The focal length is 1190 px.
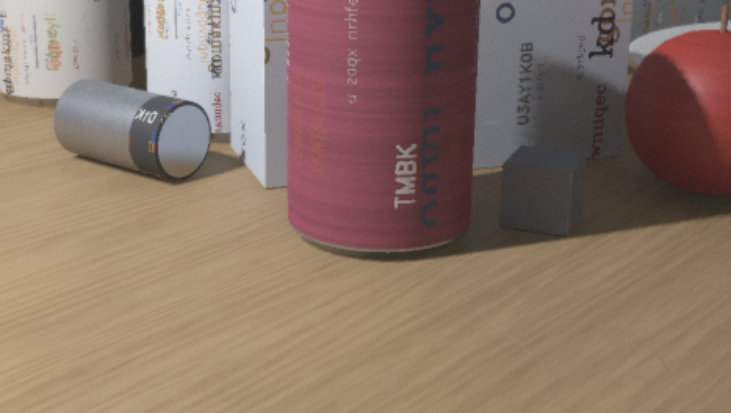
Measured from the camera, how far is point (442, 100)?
1.284ft

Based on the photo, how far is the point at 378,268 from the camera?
40.0 centimetres

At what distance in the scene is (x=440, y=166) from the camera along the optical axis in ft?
1.310

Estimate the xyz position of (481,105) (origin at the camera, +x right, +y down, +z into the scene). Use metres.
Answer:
(0.048, -0.042, 0.494)

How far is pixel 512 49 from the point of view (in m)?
0.491

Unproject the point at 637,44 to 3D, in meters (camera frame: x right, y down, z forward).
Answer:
(0.146, -0.087, 0.638)

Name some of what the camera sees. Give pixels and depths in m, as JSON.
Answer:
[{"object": "battery", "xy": [133, 129], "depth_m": 0.472}]

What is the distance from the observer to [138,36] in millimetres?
700

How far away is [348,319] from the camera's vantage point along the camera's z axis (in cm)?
36.1

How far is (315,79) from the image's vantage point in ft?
1.284

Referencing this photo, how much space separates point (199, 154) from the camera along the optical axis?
0.488 meters
